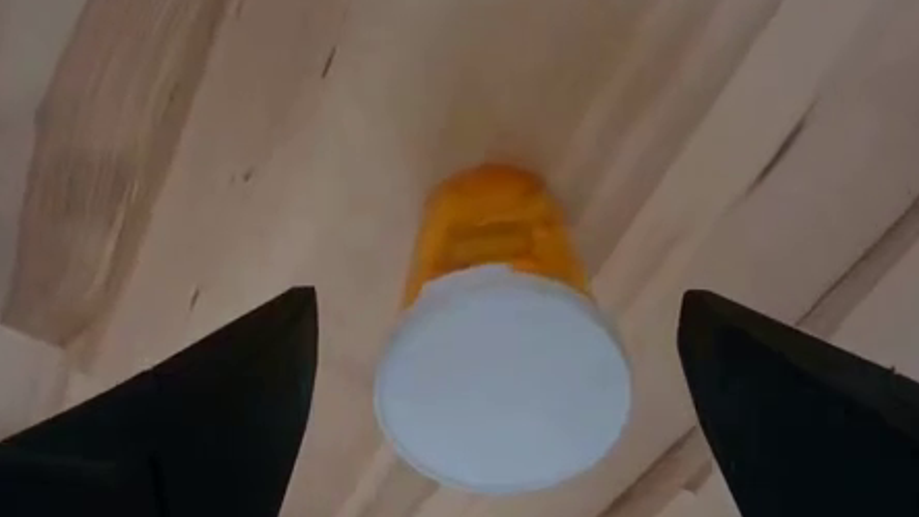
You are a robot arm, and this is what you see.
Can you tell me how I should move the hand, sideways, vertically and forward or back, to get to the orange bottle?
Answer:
left 3 millimetres, down 4 millimetres and back 3 millimetres
